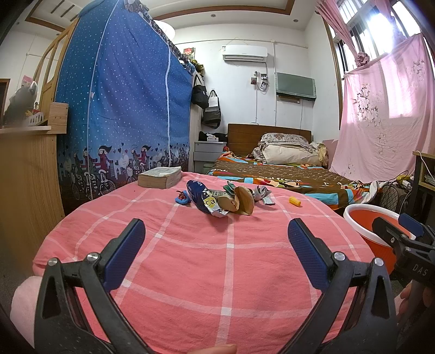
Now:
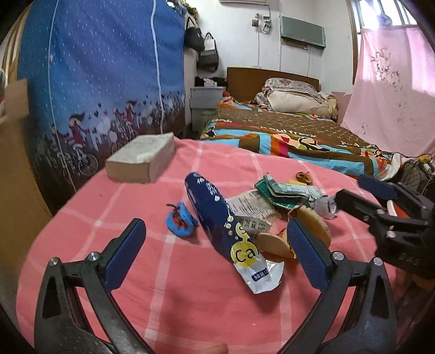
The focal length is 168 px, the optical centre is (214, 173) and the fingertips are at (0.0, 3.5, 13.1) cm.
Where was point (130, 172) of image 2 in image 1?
[153, 181]
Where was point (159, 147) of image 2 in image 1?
[172, 171]
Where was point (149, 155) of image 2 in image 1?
[167, 174]
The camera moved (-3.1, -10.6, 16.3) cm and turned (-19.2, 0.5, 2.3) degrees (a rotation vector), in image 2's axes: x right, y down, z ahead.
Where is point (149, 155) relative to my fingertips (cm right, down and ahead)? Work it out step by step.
Same point in image 1: (167, 174)
Lens distortion: small
Without the rotation = (167, 174) rotated by (19.2, -0.5, -2.3) degrees = (162, 118)
Disparity in y = 118 − 155 = -37 px
Pixels from centre = 118 − 173 = -55 px
Depth = (focal length × move down − pixels from centre × move ahead) / disparity = (168 × (-10.6) − (-55) × 16.3) / (-37) = (-1780.8 − (-896.5)) / (-37) = -884.3 / (-37) = 23.9 cm
Right of the camera ≈ -9.7 cm
Down from the camera ≈ -2.7 cm
Offset = (right, down, depth) − fingertips = (-9.7, -2.7, 23.9) − (0.0, 3.5, 13.1) = (-9.7, -6.2, 10.8) cm
Between the fingers? no
